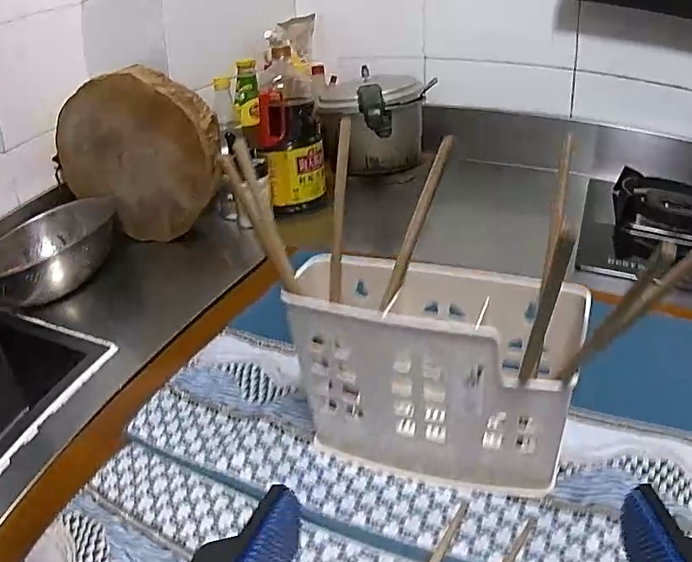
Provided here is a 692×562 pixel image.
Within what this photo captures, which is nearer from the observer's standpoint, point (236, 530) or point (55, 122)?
point (236, 530)

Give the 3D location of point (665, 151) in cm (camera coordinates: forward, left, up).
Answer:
(90.3, -63.6, 29.3)

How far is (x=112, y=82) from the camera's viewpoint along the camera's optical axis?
2.475 ft

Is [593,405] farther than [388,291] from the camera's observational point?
Yes

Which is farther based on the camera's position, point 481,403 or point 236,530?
point 236,530

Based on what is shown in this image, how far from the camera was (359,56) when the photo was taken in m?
1.156

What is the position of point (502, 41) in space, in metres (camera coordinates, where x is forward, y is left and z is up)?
(0.990, -0.304, 0.521)

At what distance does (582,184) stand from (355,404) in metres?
0.819

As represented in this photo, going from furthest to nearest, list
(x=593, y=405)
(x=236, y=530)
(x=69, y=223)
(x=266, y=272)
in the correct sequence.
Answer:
(x=69, y=223), (x=266, y=272), (x=593, y=405), (x=236, y=530)

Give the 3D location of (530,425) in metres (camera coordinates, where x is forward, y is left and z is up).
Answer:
(0.307, -0.117, -0.092)

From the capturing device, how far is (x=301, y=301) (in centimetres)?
33.2

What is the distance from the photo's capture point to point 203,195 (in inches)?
31.37

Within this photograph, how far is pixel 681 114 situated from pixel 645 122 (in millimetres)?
82

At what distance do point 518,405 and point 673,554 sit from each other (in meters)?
0.238

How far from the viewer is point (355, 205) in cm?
92.6

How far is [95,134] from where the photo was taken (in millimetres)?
823

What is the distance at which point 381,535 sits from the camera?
33.0cm

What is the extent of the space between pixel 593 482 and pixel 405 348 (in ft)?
0.604

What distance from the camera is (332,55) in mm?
1183

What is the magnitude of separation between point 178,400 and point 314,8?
1.018 metres

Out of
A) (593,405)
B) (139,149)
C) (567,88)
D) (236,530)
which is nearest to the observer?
(236,530)

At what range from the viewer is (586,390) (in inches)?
16.54

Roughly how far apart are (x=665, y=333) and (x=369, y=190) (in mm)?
631
